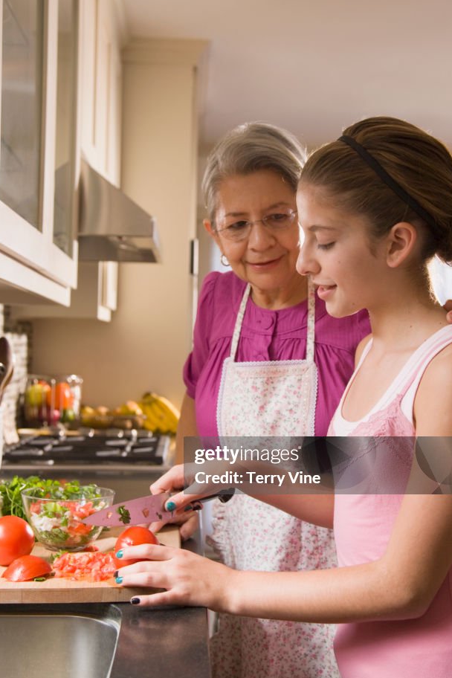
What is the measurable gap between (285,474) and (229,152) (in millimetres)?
585

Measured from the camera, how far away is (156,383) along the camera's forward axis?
3.10m

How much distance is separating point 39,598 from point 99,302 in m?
1.74

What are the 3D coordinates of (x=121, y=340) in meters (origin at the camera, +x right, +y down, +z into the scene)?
(-0.44, 0.01, 3.09)

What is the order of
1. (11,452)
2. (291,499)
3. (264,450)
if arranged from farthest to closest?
(11,452) > (264,450) > (291,499)

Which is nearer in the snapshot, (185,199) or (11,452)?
(11,452)

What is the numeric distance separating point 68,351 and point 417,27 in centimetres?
188

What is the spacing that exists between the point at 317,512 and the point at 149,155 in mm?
2382

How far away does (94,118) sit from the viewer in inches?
92.8

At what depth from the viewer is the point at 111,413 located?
115 inches

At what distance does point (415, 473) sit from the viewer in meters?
0.75

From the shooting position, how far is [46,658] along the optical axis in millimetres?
928

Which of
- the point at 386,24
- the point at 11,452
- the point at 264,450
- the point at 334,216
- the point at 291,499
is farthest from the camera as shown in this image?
the point at 386,24

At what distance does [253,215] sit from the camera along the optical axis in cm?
131

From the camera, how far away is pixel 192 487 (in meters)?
1.05

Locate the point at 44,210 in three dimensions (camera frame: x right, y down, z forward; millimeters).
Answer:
(-355, -251, 1423)

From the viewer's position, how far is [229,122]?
4268 mm

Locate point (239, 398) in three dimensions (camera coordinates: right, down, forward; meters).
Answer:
(0.03, 0.11, 1.40)

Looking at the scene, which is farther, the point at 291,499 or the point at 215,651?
the point at 215,651

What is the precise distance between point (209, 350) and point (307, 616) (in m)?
0.81

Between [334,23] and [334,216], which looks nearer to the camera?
[334,216]

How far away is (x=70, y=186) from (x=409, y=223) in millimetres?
1215

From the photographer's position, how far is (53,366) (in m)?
3.04
